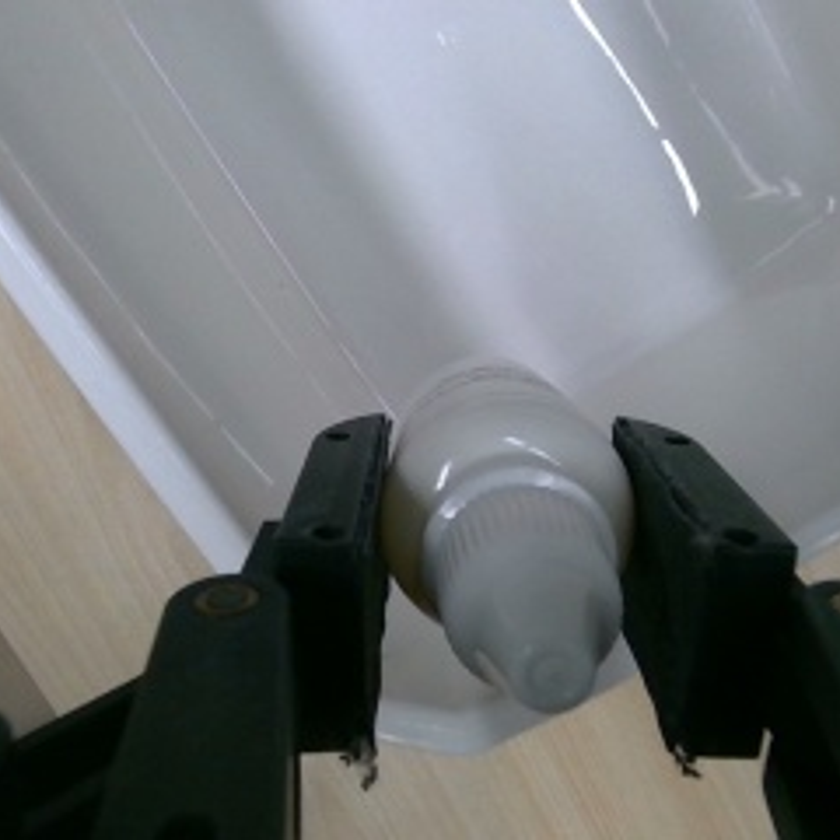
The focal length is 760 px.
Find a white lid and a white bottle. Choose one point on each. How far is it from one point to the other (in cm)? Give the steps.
White lid: pixel (519, 568), depth ≈ 7.3 cm
White bottle: pixel (509, 509), depth ≈ 7.9 cm
Offset across the image ≈ 0.5 cm
Depth offset = 7.9 − 7.3 = 0.6 cm
Straight-line distance = √(offset across the image² + depth offset²) = √(0.5² + 0.6²) = 0.8 cm
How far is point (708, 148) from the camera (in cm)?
22.6
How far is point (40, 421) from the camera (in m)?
0.24
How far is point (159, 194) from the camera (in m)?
0.22
